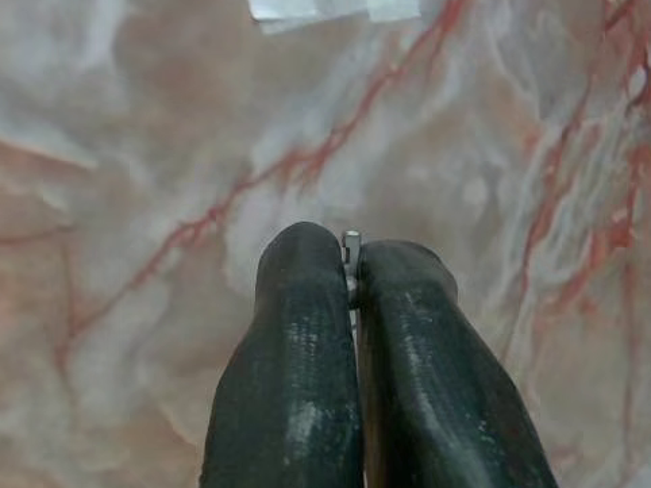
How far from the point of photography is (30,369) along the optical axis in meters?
0.20

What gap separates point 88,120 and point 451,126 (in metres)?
0.20

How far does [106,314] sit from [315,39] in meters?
0.15

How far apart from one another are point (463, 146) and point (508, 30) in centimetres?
7.4

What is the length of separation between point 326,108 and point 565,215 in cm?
24.6

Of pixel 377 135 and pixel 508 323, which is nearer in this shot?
pixel 377 135

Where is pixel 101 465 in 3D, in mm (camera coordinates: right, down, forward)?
(-97, 96, 234)

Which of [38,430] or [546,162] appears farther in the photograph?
[546,162]

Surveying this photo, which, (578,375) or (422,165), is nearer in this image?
(422,165)

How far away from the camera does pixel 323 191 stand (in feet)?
0.88

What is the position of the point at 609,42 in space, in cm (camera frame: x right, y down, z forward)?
(20.5, -14.6, 39.5)

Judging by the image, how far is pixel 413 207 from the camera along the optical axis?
311 mm

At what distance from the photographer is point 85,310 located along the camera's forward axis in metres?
0.21

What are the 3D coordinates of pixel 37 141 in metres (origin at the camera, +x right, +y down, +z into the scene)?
(-0.101, -0.036, 0.185)

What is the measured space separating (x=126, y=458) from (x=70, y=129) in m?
0.14

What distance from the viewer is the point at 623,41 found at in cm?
40.6

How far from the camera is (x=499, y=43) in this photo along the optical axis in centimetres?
32.0

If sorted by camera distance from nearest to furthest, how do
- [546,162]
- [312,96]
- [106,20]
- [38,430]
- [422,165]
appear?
[106,20], [38,430], [312,96], [422,165], [546,162]

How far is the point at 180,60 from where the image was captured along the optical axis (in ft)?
0.68

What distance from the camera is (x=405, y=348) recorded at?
65 mm

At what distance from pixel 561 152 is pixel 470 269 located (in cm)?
11.5

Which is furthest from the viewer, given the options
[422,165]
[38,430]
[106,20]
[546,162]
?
[546,162]

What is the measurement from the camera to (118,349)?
0.736 ft
